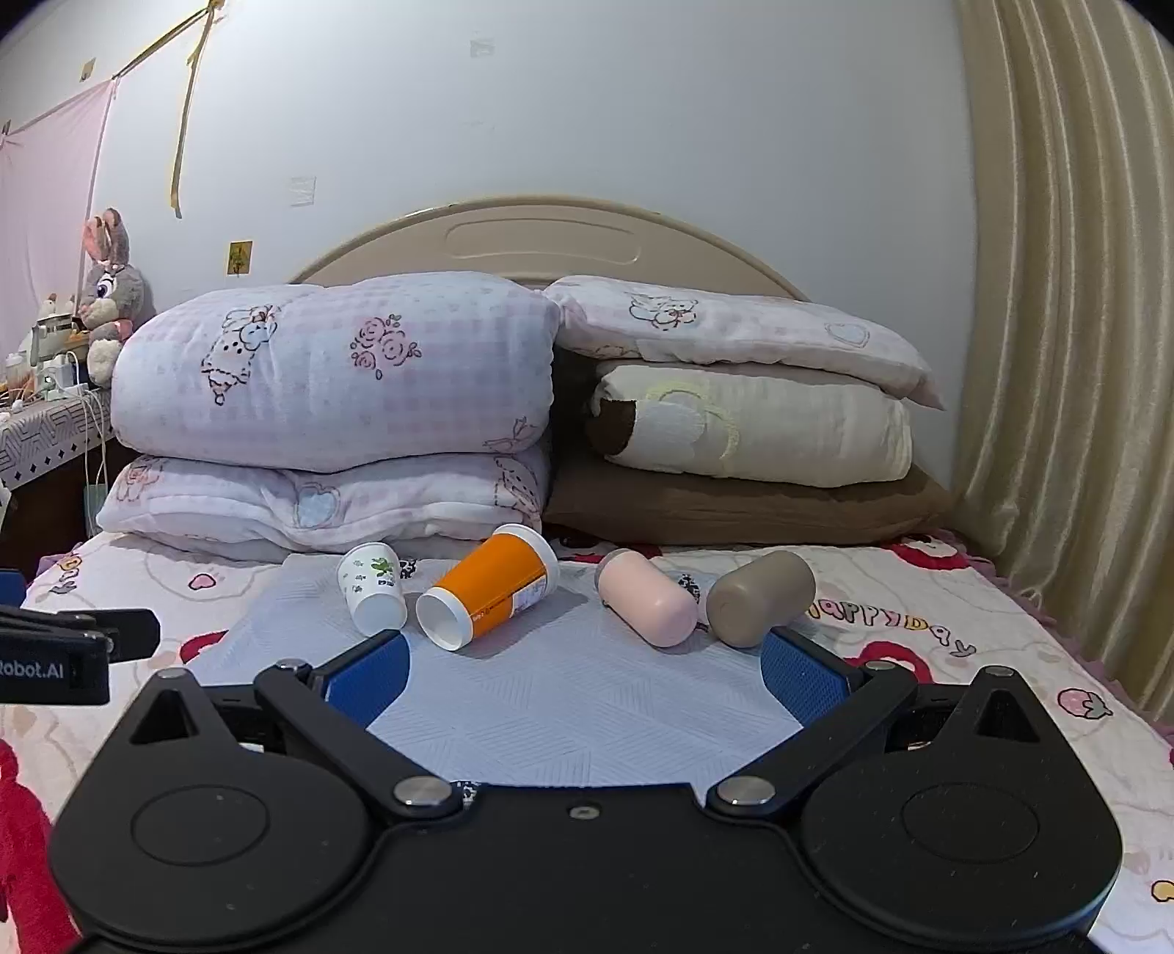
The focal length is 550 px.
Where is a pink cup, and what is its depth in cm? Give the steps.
Position in the image: (646, 596)
Edge pixels: (625, 622), (665, 574)
Size in pixels = sqrt((665 - 625)^2 + (622 - 574)^2) = 62 px
True size: about 5.8 cm
Distance = focal length * true size / size in pixels = 550 * 5.8 / 62 = 51.5 cm
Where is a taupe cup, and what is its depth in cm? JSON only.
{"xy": [759, 596], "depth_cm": 46.7}
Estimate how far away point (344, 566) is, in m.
0.50
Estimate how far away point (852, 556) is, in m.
0.71
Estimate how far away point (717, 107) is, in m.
0.90
